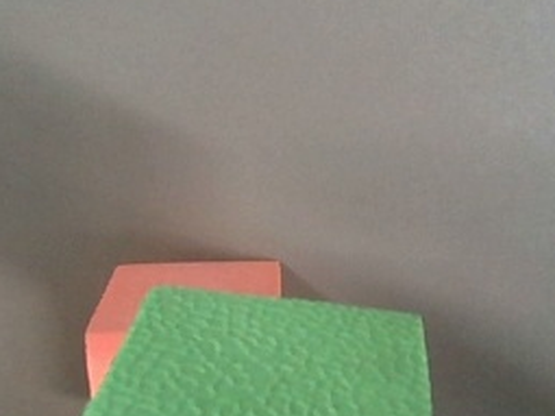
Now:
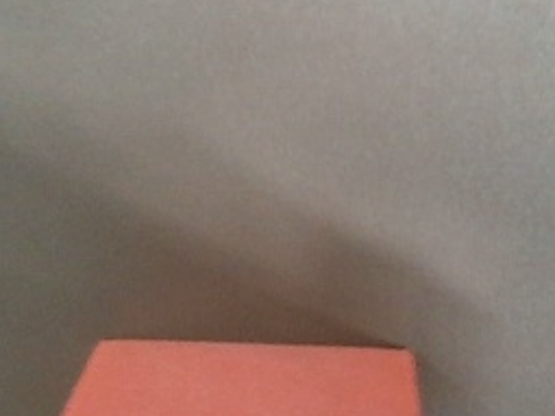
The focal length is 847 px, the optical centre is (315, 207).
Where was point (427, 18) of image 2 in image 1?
[290, 96]
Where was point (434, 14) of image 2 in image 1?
[293, 94]
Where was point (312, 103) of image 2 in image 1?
[238, 137]
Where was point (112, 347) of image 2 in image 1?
[141, 264]
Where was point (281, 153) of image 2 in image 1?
[225, 162]
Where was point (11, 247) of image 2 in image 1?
[88, 215]
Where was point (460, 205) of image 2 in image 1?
[312, 185]
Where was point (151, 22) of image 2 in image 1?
[161, 101]
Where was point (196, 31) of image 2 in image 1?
[183, 105]
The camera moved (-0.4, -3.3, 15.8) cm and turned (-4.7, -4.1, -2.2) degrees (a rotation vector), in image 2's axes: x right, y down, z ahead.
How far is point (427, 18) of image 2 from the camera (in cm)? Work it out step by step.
Same point in image 1: (290, 96)
Lens distortion: small
Without the rotation = (290, 96) rotated by (4.7, 4.1, 2.2) degrees = (356, 25)
Parallax in x = 356 − 427 = -71 px
Pixels from centre = 356 − 315 = 41 px
Depth = (focal length × move right − pixels from centre × move ahead) / parallax = (847 × (-0.4) − 41 × 15.8) / (-71) = (-338.8 − 647.8) / (-71) = -986.6 / (-71) = 13.9 cm
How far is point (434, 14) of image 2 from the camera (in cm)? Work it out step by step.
Same point in image 1: (293, 94)
Lens distortion: small
Without the rotation = (293, 94) rotated by (4.7, 4.1, 2.2) degrees = (360, 23)
Parallax in x = 360 − 434 = -74 px
Pixels from centre = 360 − 315 = 45 px
Depth = (focal length × move right − pixels from centre × move ahead) / parallax = (847 × (-0.4) − 45 × 15.8) / (-74) = (-338.8 − 711) / (-74) = -1049.8 / (-74) = 14.2 cm
